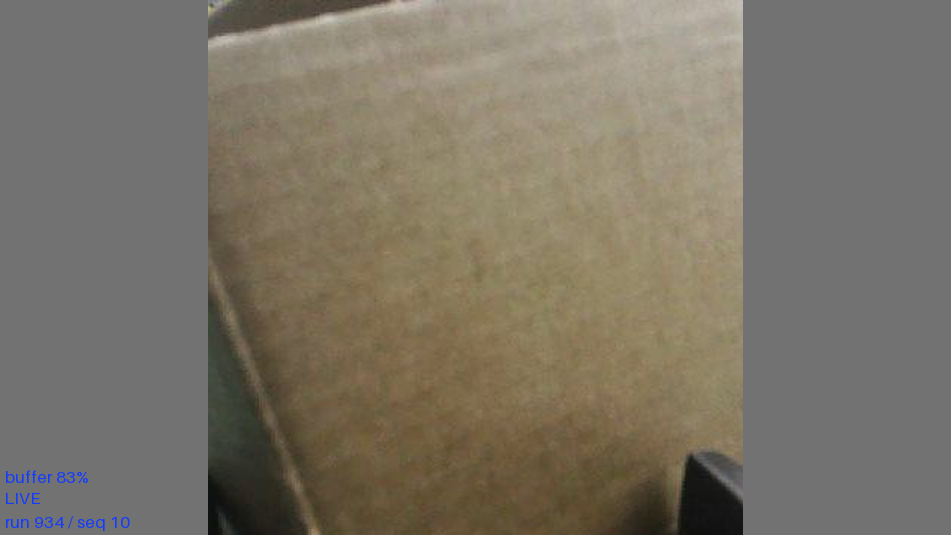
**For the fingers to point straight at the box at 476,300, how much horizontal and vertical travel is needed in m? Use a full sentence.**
Pointing the fingers straight at the box at 476,300 calls for a shift of 0.003 m right and 0.040 m up.

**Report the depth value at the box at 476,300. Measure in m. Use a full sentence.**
From the lens, the box at 476,300 is about 0.099 m away.

